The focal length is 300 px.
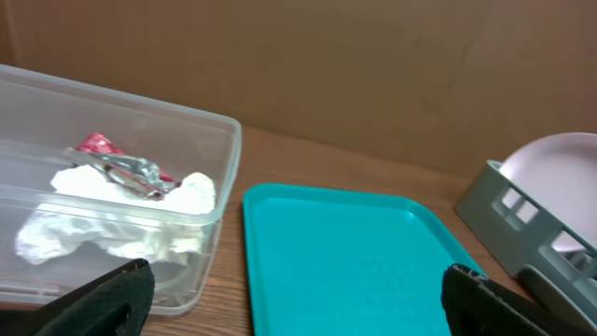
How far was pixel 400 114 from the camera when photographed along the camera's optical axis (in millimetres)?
614

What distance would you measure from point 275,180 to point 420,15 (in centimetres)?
38.2

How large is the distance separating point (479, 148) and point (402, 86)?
9.62 inches

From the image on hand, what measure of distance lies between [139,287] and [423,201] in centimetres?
52.9

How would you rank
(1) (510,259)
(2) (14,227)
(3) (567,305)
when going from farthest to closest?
(1) (510,259) > (3) (567,305) > (2) (14,227)

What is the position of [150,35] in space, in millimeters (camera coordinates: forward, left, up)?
(522, 259, 231)

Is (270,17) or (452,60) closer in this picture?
(270,17)

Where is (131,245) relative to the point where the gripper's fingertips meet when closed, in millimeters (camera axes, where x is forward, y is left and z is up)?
(168, 147, -34)

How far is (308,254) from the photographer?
34.9 centimetres

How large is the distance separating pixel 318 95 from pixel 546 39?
1.428 feet

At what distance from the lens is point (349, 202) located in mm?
465

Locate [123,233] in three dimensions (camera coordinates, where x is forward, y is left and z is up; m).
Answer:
(0.264, 0.154, -0.057)

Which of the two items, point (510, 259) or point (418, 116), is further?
point (418, 116)

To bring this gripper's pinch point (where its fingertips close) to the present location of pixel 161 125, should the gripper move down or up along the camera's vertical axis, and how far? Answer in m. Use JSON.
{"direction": "up", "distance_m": 0.084}

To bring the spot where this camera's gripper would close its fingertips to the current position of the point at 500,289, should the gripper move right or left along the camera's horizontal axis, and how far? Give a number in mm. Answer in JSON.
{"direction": "right", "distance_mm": 51}

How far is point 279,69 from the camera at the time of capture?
1.832ft

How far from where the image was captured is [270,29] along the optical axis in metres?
0.524

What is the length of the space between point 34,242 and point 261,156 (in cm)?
32.8

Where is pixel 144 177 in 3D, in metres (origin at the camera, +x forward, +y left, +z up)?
(0.300, 0.155, -0.009)

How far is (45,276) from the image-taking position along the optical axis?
23.9 centimetres

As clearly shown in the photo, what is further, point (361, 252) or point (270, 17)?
point (270, 17)

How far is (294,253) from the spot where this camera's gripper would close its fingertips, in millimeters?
257

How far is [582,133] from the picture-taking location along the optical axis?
0.427 meters

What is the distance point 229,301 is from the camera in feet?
0.897

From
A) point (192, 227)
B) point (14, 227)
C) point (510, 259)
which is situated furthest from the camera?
point (510, 259)

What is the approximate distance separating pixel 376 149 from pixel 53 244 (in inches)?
21.90

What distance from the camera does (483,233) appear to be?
47.8 centimetres
